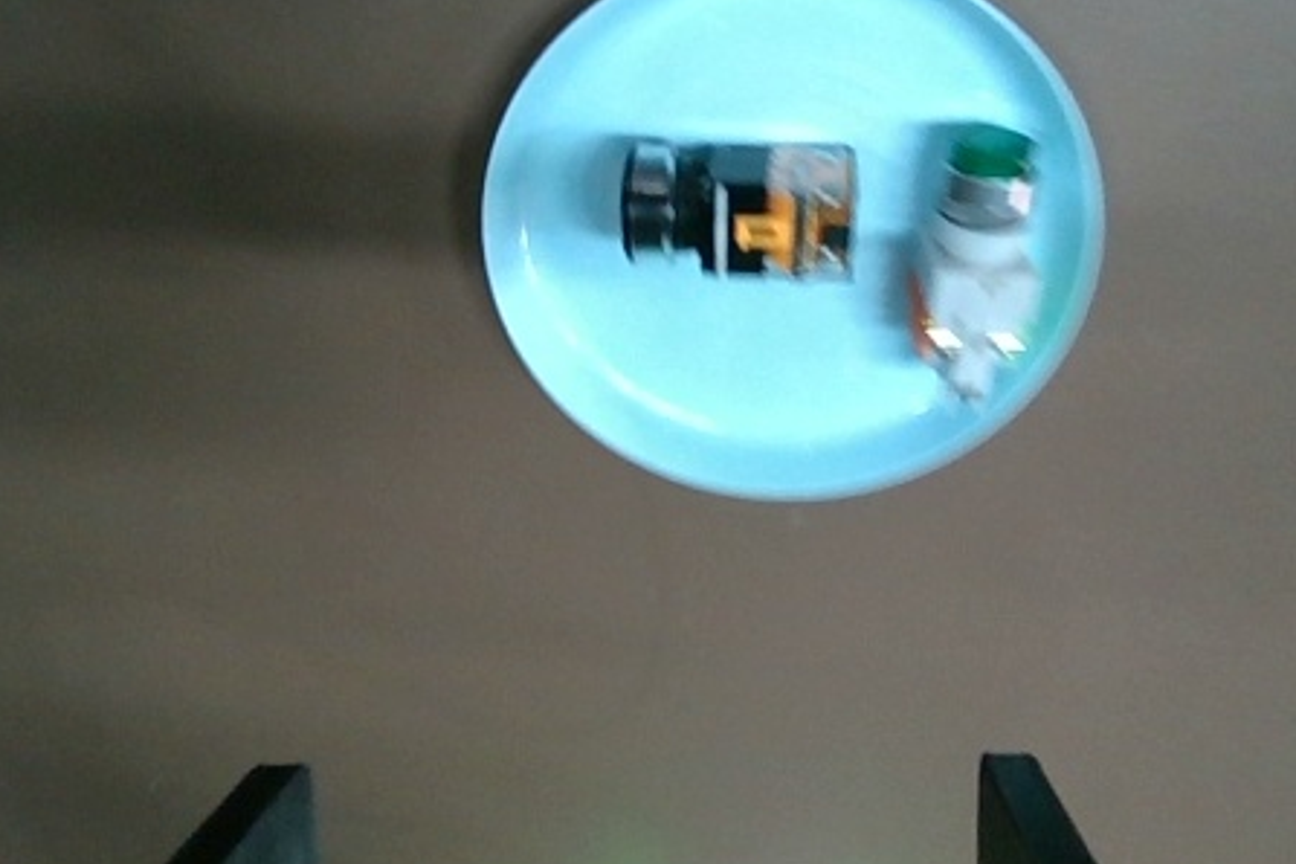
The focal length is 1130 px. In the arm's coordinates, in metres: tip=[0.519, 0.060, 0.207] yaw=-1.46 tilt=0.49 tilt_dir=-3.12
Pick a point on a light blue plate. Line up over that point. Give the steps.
Light blue plate: at (763, 389)
Spot straight below the gripper: (712, 228)
Offset right in the image ≈ 0.013 m
Offset up in the image ≈ -0.078 m
Image right, in the arm's axes = (cos(yaw), sin(yaw)) = (cos(-1.46), sin(-1.46)) = (0.111, -0.994)
Image up, in the arm's axes = (-sin(yaw), cos(yaw)) = (0.994, 0.111)
Move = offset right × image right + offset up × image up = 0.013 × (0.111, -0.994) + (-0.078) × (0.994, 0.111) = (-0.076, -0.022) m
Target = tip + move = (0.519, 0.060) + (-0.076, -0.022) = (0.443, 0.038) m
Distance to move = √((-0.076)² + (-0.022)²) = 0.079 m
Lined up before the move (within 0.02 m)? 0.079 ≥ 0.02, so no
